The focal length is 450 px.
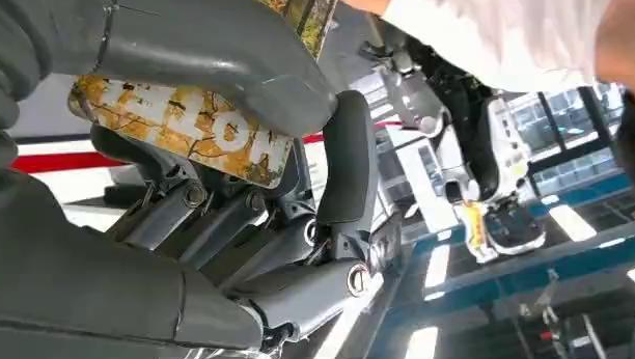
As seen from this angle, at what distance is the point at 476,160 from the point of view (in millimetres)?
1738

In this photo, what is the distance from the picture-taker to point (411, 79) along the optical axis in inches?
67.04

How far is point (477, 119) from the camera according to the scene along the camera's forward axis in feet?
5.780

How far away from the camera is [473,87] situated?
5.913 ft
